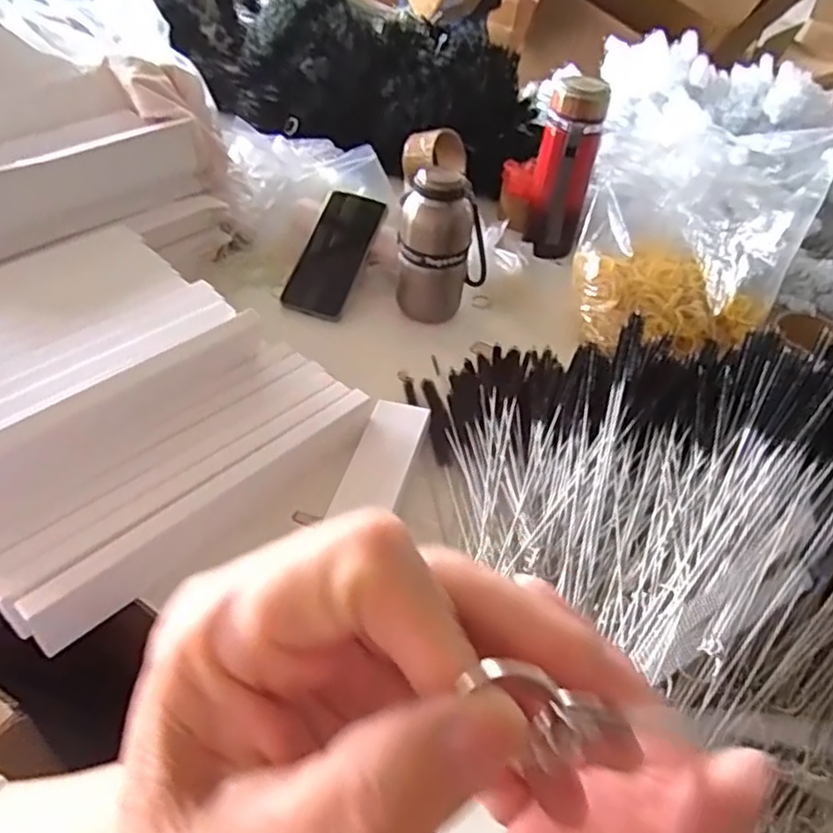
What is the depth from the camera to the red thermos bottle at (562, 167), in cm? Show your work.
Edges: (585, 76), (542, 259)
Physical size parallel to the image plane: about 23.2 cm
Size in the image = sqrt((585 - 542)^2 + (259 - 76)^2) = 188 px
Focal length: about 670 px
Distance = focal length * physical size / size in the image = 670 * 23.2 / 188 = 82.7 cm
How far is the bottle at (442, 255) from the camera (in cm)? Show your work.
Edges: (441, 167), (438, 324)
Physical size parallel to the image plane: about 17.3 cm
Size in the image = sqrt((441 - 438)^2 + (324 - 167)^2) = 157 px
Distance = focal length * physical size / size in the image = 670 * 17.3 / 157 = 73.8 cm
